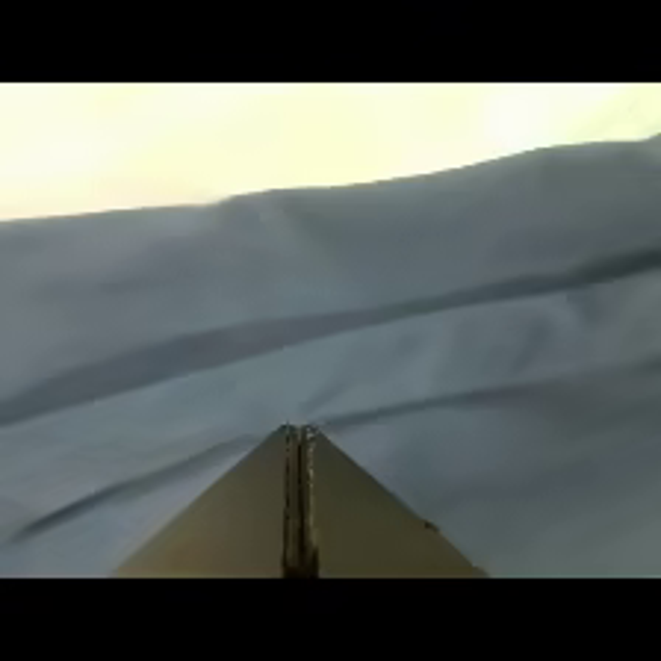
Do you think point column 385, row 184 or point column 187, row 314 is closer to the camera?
point column 187, row 314
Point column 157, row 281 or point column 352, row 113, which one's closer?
point column 157, row 281
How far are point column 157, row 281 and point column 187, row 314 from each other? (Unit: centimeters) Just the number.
1.8
